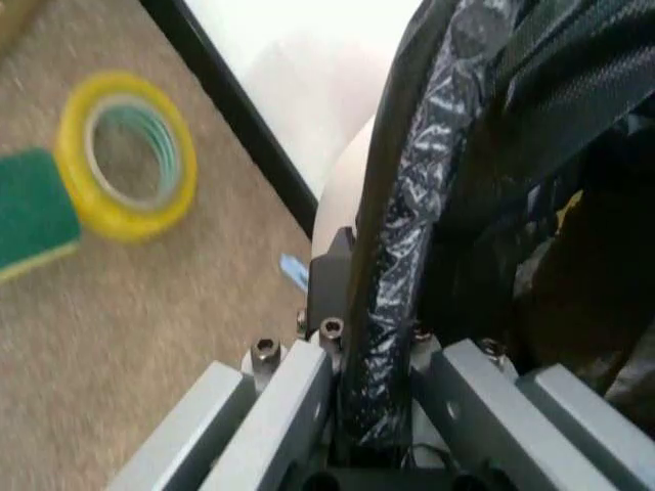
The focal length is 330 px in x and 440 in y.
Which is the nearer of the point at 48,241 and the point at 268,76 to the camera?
the point at 48,241

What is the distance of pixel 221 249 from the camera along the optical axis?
41.9 cm

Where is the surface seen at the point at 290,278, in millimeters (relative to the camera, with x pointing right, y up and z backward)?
(-55, -33, -496)

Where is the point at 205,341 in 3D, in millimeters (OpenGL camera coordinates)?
(-143, -81, -387)

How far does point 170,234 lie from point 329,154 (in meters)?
0.206

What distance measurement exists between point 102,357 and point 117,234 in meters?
0.088

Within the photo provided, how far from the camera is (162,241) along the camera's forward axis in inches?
14.43

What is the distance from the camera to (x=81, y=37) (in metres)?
0.334

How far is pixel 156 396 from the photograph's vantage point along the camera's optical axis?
340 millimetres

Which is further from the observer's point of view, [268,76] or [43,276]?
[268,76]

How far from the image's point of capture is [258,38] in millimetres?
368

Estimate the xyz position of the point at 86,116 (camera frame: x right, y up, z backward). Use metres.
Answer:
(-0.219, 0.091, -0.298)

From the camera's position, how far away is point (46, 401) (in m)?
0.277

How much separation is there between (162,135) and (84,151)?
7.7cm

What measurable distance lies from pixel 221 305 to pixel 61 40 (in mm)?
259

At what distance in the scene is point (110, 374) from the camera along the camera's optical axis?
313 mm

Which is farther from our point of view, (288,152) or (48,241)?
(288,152)

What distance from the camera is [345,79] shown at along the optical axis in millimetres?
363

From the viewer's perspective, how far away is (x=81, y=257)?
12.15 inches

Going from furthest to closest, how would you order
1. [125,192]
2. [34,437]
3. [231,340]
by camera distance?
[231,340], [125,192], [34,437]

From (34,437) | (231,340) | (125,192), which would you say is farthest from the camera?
(231,340)

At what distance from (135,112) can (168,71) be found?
0.269ft

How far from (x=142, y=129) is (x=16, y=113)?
0.099 metres
